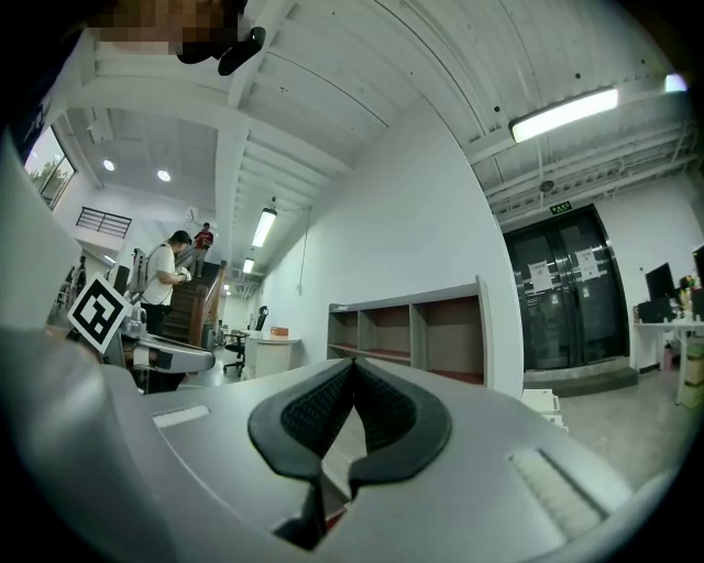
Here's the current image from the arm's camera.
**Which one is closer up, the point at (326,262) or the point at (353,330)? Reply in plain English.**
Of the point at (326,262) and the point at (353,330), the lower depth value goes to the point at (353,330).

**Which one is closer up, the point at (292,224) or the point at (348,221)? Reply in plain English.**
Of the point at (292,224) and the point at (348,221), the lower depth value goes to the point at (348,221).

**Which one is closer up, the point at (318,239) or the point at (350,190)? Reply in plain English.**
Of the point at (318,239) and the point at (350,190), the lower depth value goes to the point at (350,190).

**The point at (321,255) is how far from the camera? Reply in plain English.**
The depth of the point at (321,255) is 1.67 metres.

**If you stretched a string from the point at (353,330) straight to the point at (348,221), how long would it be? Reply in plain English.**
A string stretched from the point at (353,330) to the point at (348,221) would measure 0.90 metres.

